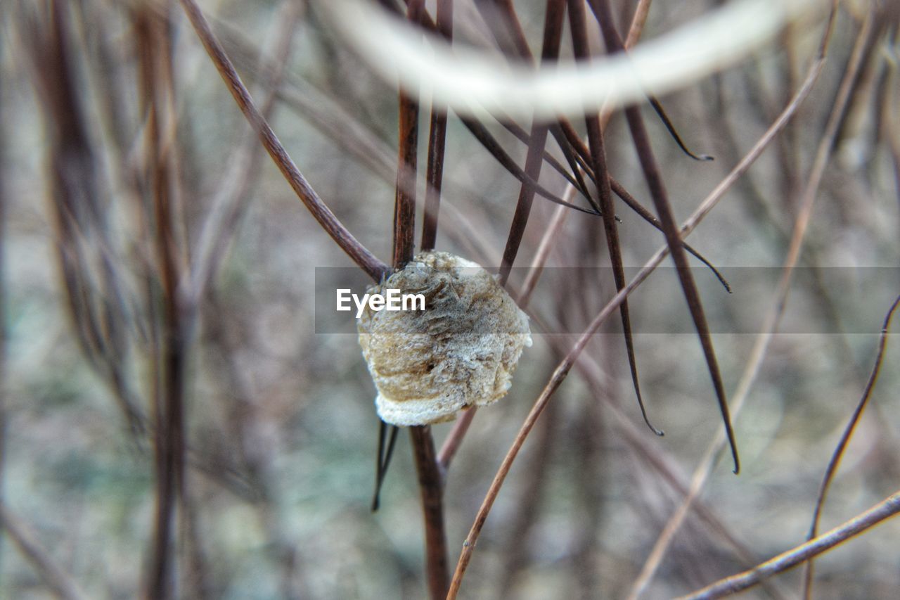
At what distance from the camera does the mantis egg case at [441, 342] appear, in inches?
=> Approximately 4.1 inches.
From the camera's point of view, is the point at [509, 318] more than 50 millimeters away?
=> yes
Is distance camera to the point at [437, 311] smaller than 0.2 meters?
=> yes
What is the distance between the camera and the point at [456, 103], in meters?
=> Around 0.100 meters.
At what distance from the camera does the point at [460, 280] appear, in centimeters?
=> 10.4 centimeters or so.
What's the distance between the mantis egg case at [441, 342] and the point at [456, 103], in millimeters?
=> Looks like 35 millimeters.
